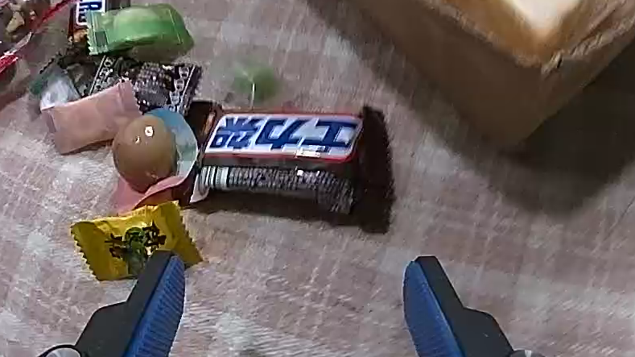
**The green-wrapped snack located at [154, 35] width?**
0.9 inches

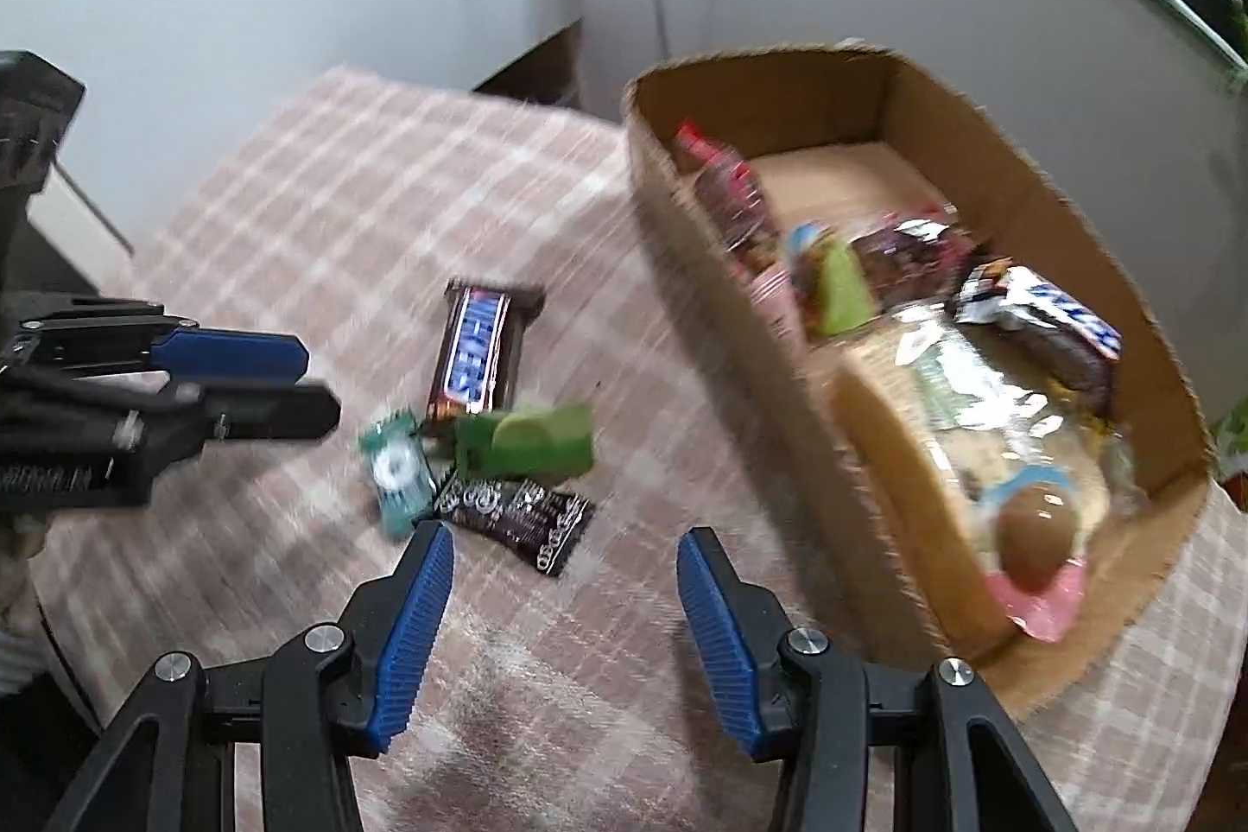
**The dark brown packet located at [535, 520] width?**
0.9 inches

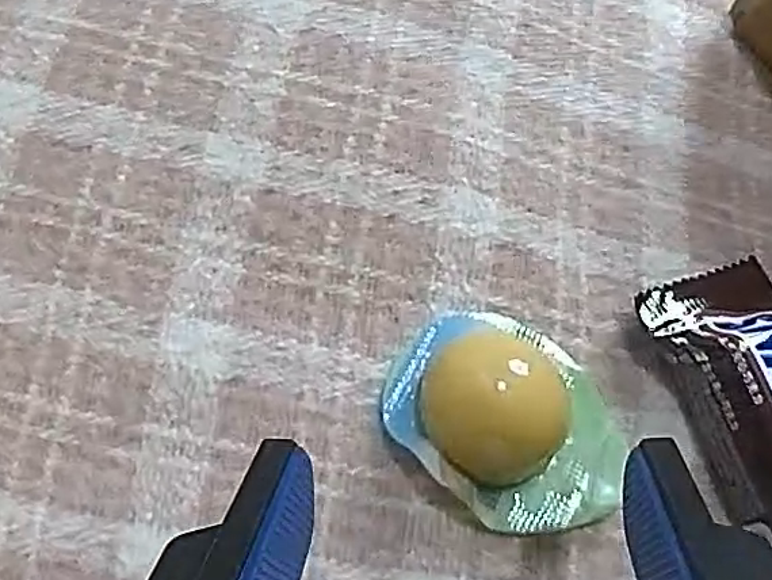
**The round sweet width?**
1.1 inches

